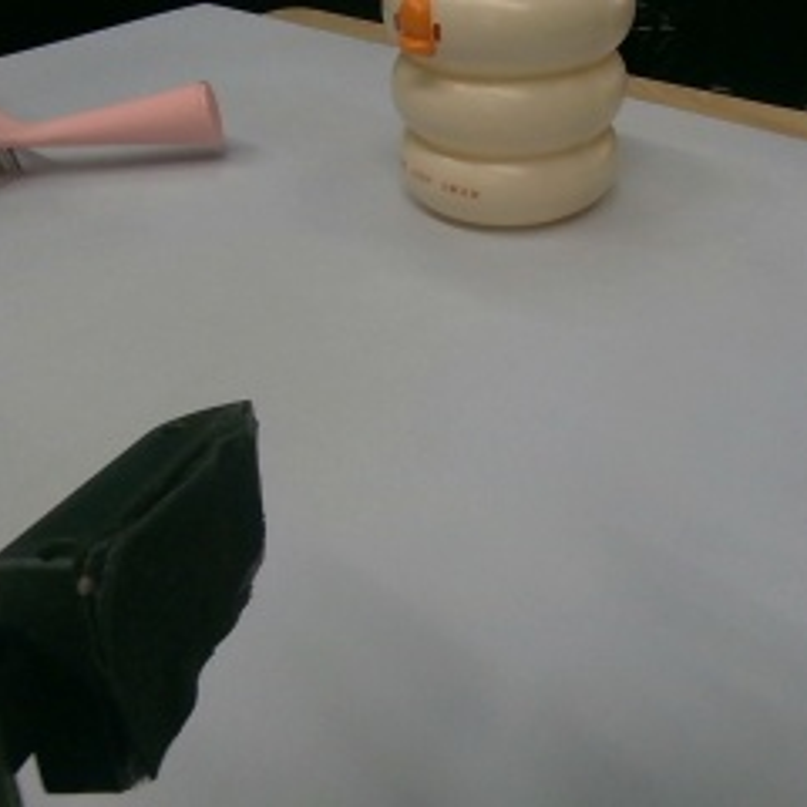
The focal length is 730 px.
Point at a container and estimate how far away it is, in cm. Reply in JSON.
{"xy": [509, 109], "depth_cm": 28.2}
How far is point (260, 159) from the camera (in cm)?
38.7
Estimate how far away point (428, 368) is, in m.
0.252
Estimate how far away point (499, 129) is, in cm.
28.7
